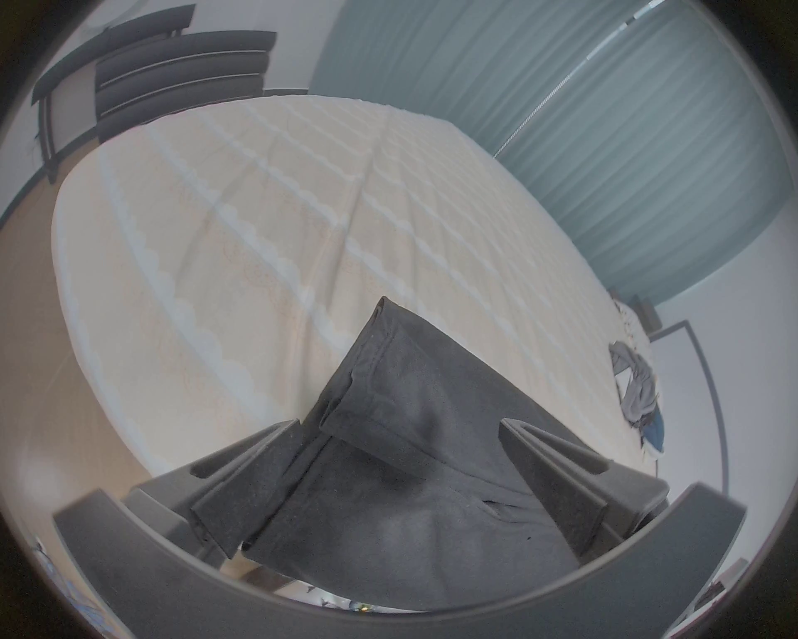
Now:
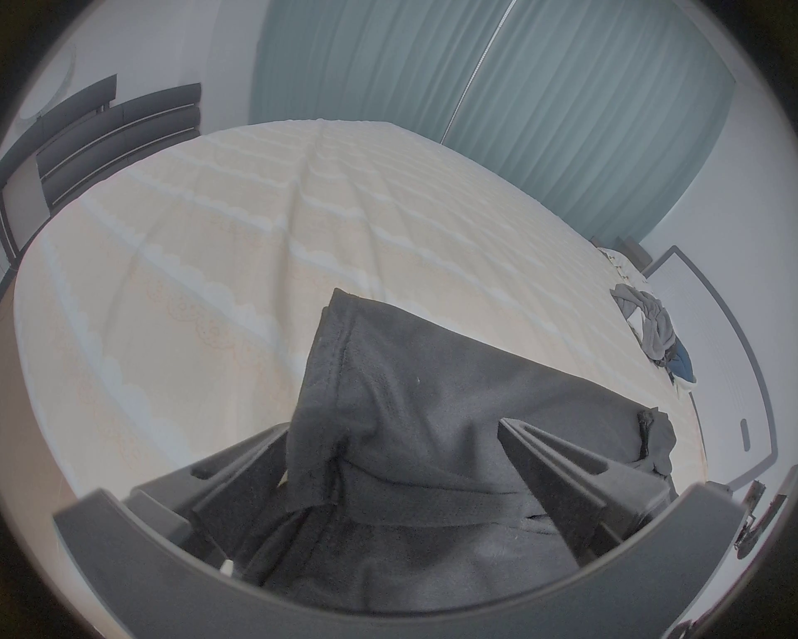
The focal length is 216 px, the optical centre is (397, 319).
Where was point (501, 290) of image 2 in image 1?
[507, 322]
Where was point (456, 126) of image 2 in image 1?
[513, 145]
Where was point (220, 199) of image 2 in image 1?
[292, 177]
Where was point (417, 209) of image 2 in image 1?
[457, 230]
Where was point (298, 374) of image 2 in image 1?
[343, 351]
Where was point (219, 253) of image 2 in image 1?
[289, 232]
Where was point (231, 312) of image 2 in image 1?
[297, 289]
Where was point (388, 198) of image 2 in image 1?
[435, 213]
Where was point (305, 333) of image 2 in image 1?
[352, 320]
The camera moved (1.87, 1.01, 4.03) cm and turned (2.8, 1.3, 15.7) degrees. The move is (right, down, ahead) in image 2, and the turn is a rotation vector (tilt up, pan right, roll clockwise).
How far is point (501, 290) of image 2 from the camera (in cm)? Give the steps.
Match in image 1: (507, 322)
Lens distortion: too large to triangulate
Depth by eye ≈ 22.4 cm
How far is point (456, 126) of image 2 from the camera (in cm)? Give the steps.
Match in image 1: (513, 145)
Lens distortion: too large to triangulate
Depth by eye ≈ 103.1 cm
